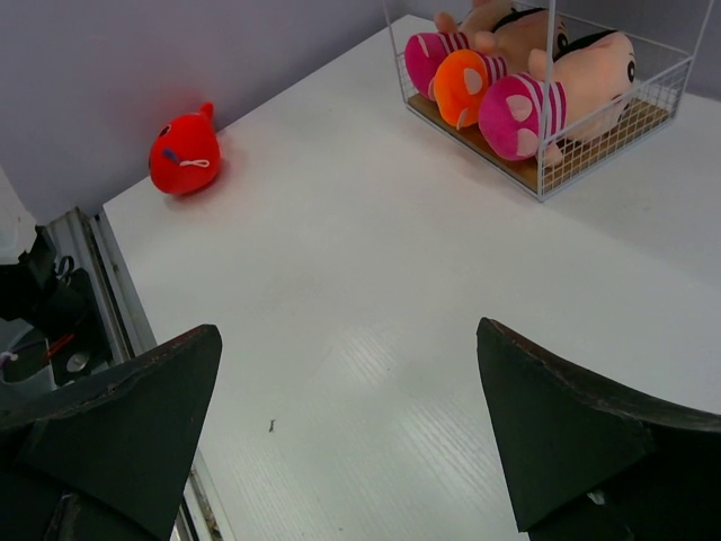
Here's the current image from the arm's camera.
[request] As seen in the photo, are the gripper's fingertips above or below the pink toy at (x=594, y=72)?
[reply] below
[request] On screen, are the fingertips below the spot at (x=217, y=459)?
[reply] no
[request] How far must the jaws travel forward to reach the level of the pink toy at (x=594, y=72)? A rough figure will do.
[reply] 36 cm
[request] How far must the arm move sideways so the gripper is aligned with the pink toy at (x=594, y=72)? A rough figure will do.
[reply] right: 24 cm
